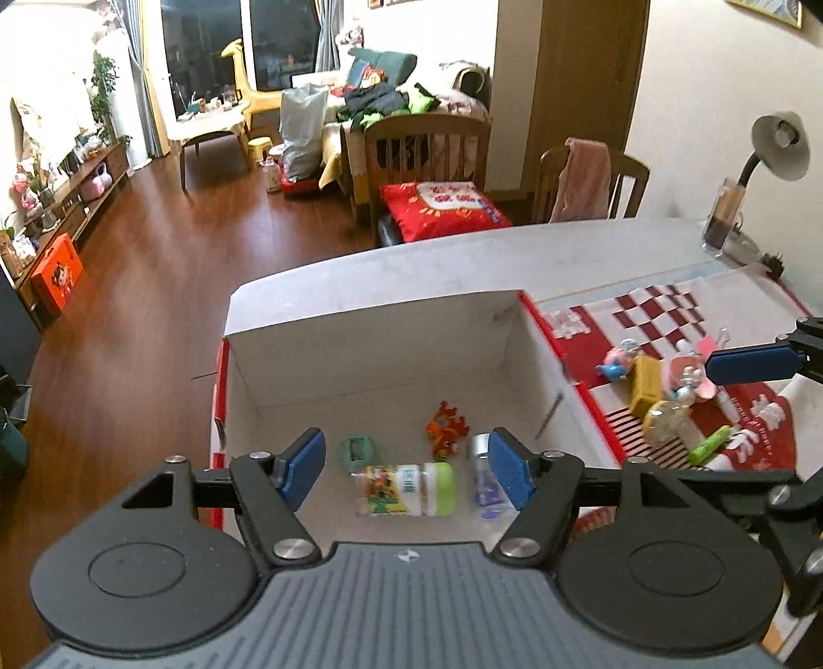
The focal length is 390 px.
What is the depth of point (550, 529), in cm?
6.7
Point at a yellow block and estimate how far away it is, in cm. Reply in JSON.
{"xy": [646, 394], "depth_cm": 35.5}
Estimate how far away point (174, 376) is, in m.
1.33
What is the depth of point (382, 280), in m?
0.53
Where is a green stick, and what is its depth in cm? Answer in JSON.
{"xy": [713, 445], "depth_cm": 32.1}
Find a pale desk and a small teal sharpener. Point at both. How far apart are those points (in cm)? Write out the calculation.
Pale desk: pixel (463, 263), depth ≈ 55.9 cm
Small teal sharpener: pixel (359, 452), depth ≈ 33.0 cm
Gap in the image plane ≈ 24.9 cm
Depth gap = 55.9 − 33.0 = 22.9 cm
Straight-line distance = √(gap in the image plane² + depth gap²) = √(24.9² + 22.9²) = 33.8 cm
